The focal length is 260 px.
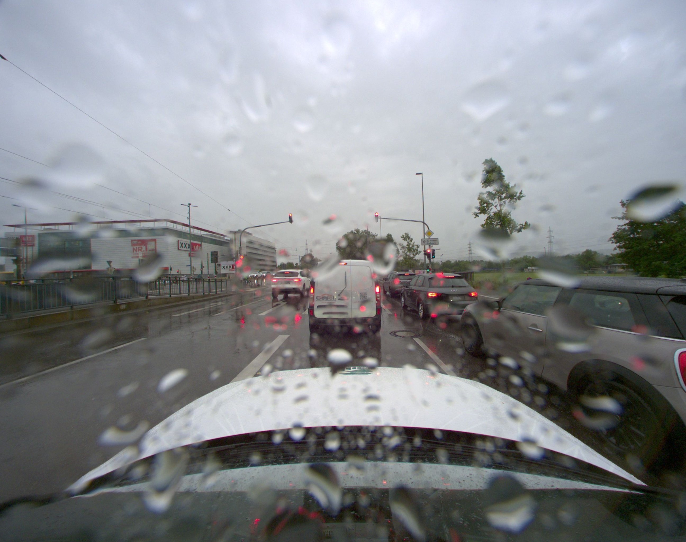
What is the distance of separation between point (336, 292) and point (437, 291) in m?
3.17

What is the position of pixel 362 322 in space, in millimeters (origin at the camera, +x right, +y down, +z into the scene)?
(324, 1176, 5796)

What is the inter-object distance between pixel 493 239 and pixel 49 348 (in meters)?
21.0

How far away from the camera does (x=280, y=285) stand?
565 inches

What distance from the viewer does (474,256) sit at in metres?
21.9

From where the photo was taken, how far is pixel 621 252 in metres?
30.6

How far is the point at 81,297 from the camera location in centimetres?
815

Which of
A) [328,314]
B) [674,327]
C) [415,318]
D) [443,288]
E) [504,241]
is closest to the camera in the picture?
[674,327]

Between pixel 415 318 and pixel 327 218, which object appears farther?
pixel 415 318

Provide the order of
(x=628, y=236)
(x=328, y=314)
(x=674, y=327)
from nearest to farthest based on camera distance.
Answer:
(x=674, y=327)
(x=328, y=314)
(x=628, y=236)

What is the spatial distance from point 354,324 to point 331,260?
5.08 feet

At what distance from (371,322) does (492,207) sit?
1473 cm

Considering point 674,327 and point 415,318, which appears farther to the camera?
point 415,318

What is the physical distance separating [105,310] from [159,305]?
7.92 feet

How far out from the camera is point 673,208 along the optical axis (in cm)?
2640

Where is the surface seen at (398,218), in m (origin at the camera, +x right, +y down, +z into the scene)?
(4.63, -4.61, 23.38)

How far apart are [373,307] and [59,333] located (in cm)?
813

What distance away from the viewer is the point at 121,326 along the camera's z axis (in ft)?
30.2

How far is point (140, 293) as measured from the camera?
10.5m

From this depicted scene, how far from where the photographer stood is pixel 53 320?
23.7ft

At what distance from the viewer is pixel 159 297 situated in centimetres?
1217

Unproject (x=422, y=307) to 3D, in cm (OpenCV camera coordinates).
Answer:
(224, 112, 772)

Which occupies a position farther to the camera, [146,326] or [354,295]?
[146,326]
